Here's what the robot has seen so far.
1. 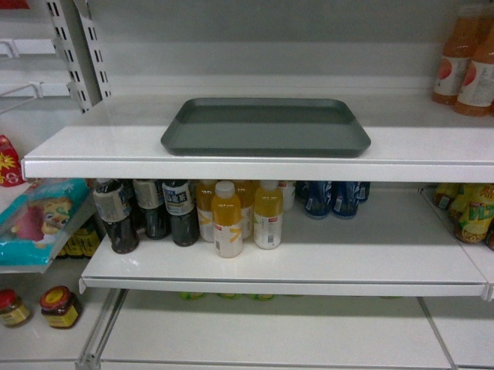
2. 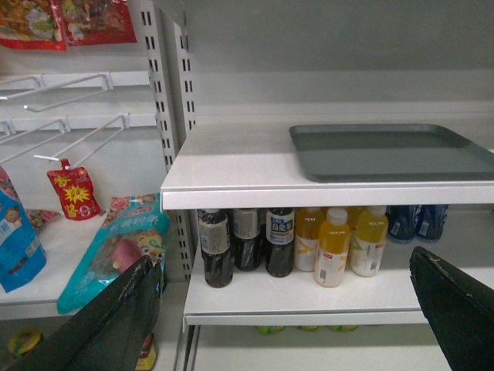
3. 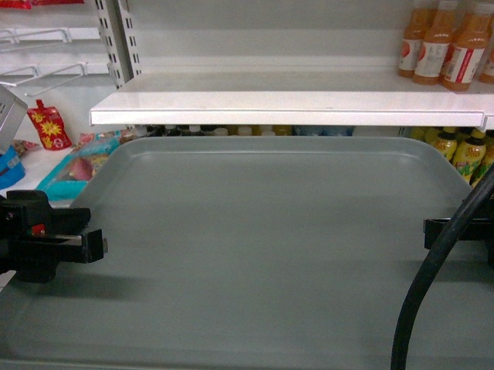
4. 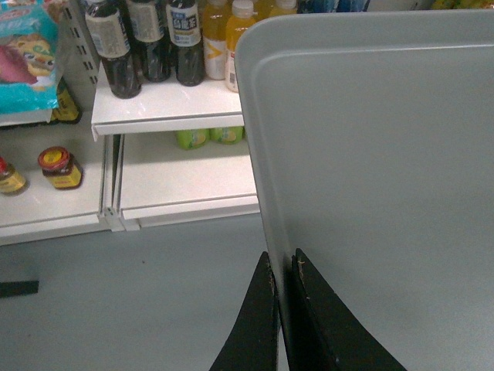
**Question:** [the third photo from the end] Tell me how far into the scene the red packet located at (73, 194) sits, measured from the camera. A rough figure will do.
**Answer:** Around 82 cm.

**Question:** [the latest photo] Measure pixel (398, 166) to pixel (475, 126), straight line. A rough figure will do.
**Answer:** Around 6 cm.

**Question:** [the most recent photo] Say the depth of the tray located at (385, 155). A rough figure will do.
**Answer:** Around 13 cm.

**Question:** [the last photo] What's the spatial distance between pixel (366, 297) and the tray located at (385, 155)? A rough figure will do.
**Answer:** Around 6 cm.

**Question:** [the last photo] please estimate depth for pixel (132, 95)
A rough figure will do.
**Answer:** Around 68 cm.

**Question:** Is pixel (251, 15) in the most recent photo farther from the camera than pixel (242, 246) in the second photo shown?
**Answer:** No.

